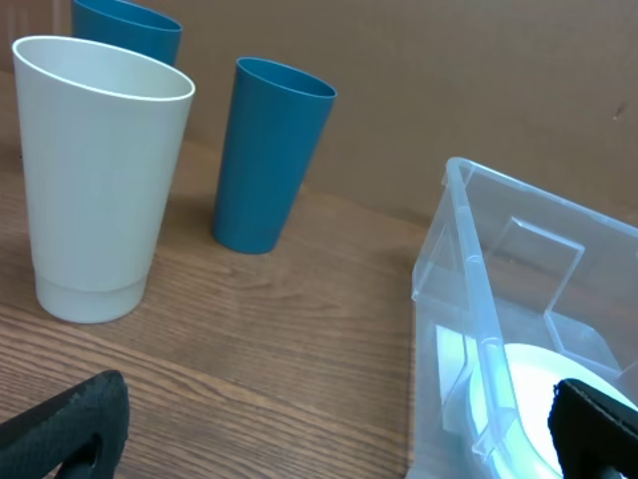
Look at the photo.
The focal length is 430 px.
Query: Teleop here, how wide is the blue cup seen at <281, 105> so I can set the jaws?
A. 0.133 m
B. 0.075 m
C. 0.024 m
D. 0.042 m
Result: B.
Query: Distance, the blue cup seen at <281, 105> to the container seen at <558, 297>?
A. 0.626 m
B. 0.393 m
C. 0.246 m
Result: B.
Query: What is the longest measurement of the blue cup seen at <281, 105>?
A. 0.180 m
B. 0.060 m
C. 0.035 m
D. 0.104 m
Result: A.
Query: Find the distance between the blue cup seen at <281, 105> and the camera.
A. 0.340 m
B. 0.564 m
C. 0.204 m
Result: A.
